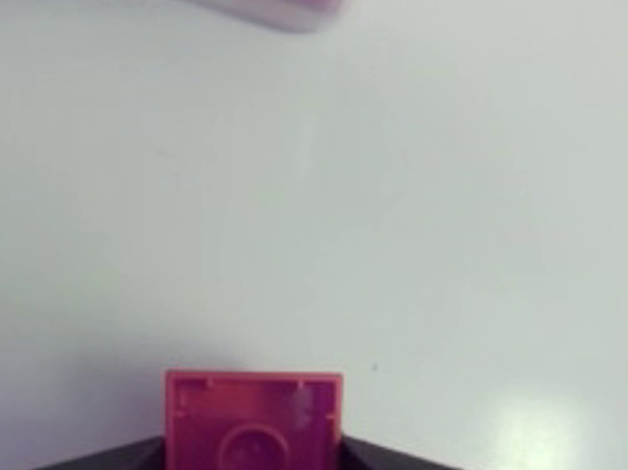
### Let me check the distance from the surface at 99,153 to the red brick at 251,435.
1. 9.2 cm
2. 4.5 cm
1

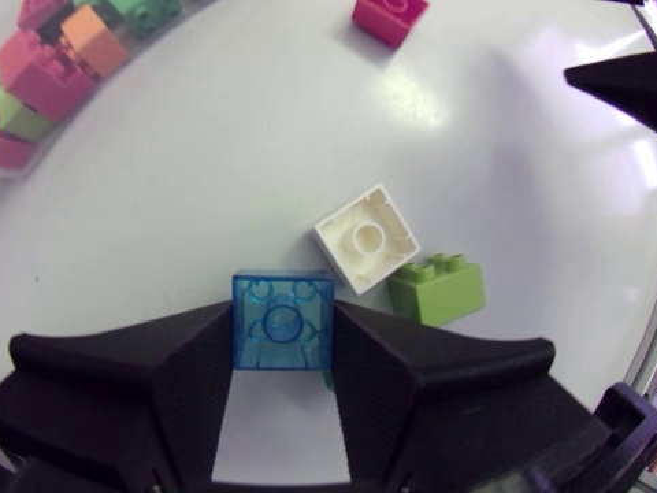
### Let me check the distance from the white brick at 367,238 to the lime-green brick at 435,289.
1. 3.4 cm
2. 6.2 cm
1

